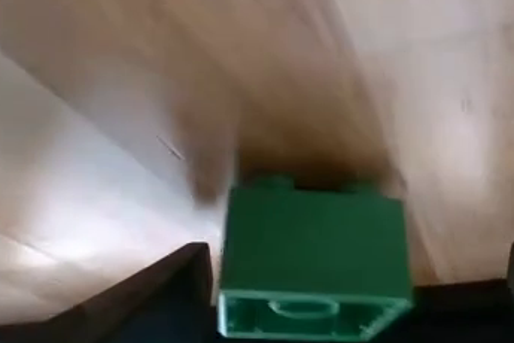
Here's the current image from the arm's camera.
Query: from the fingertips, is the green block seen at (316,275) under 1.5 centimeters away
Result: Nope
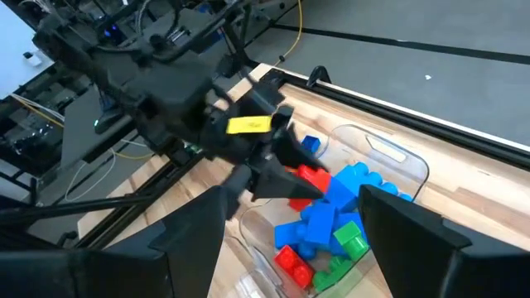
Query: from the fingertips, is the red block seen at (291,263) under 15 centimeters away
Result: Nope
